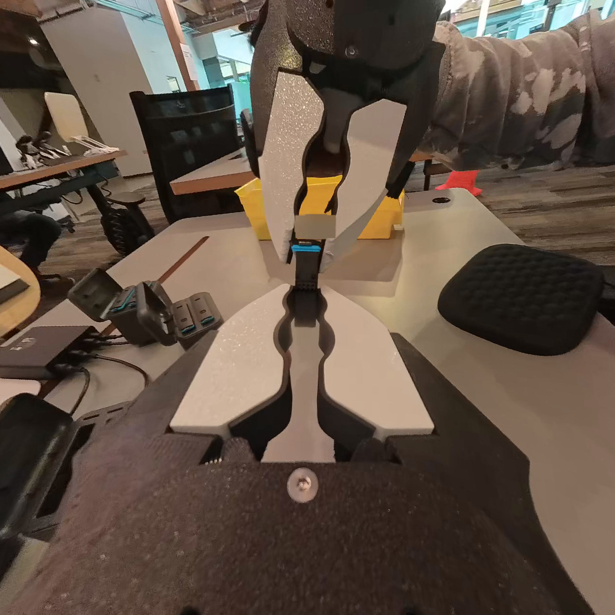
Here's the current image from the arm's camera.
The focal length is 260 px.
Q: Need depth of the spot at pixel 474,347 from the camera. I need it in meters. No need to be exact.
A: approx. 0.25 m
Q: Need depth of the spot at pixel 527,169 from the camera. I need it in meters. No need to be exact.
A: approx. 2.63 m
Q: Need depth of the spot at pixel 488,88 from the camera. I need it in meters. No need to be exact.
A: approx. 0.21 m
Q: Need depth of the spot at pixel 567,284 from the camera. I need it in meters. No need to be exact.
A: approx. 0.27 m
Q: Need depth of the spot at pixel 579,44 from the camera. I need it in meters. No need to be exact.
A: approx. 0.22 m
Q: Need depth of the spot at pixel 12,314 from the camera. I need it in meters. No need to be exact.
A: approx. 0.25 m
